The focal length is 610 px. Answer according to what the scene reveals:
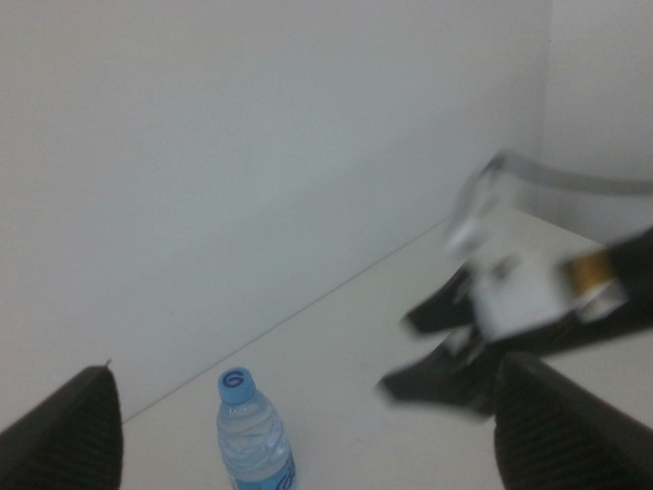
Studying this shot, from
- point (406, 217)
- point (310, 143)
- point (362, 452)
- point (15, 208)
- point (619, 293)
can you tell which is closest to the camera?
point (619, 293)

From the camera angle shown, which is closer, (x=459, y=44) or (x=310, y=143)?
(x=310, y=143)

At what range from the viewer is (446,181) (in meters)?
0.898

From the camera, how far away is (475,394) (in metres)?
0.368

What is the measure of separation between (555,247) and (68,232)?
613 mm

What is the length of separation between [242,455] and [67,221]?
26.8 centimetres

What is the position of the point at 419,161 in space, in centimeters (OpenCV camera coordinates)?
(12.6, -11.3, 84.1)

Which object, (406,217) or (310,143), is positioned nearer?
(310,143)

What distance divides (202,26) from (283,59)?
0.330 feet

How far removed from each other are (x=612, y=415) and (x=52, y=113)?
0.514m

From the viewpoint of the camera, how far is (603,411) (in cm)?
9.3

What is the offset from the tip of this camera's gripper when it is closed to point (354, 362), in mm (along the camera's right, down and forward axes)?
(35, 111, 618)

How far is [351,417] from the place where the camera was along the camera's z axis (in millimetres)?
674

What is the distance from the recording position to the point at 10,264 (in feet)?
1.783

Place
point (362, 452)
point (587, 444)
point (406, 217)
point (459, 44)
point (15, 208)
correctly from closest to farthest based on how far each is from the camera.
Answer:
point (587, 444) < point (15, 208) < point (362, 452) < point (459, 44) < point (406, 217)

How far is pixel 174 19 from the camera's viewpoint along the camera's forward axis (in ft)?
1.774

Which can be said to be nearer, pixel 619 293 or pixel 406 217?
pixel 619 293

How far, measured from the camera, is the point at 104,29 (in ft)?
1.660

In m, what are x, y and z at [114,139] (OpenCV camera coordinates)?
(-0.193, -0.096, 0.554)

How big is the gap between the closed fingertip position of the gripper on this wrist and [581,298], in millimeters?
272

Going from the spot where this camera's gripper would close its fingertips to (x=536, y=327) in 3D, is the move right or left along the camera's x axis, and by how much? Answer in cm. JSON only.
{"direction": "right", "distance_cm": 12.2}

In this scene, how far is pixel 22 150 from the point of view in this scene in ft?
1.659

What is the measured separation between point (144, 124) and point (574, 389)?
527mm

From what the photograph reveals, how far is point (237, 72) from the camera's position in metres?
0.605

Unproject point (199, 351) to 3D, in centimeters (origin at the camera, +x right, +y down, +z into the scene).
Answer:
(-15.4, 13.0, 74.0)

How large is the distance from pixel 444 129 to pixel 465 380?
1.749ft

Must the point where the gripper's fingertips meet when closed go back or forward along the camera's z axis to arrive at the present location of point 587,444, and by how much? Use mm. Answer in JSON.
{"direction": "back", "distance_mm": 31}
